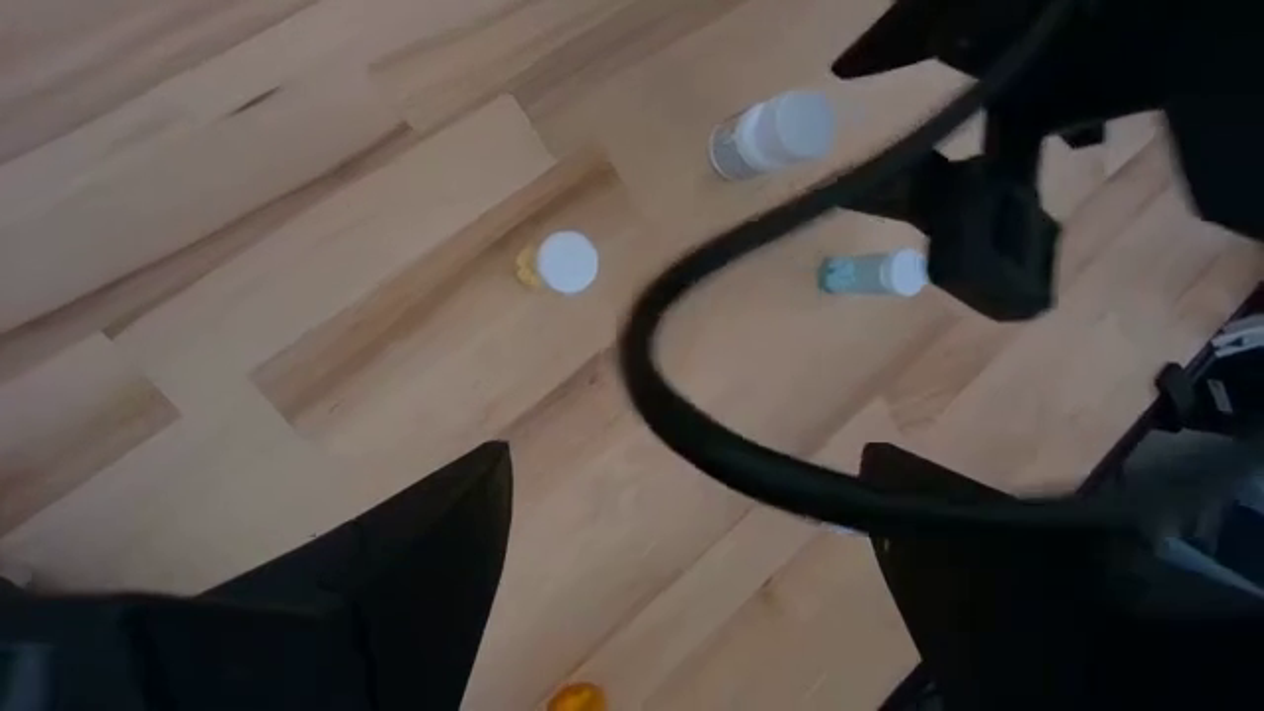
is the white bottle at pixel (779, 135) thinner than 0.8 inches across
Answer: nope
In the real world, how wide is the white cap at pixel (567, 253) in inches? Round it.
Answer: 1 inch
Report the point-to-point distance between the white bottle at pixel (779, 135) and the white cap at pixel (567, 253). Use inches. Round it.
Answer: 5 inches
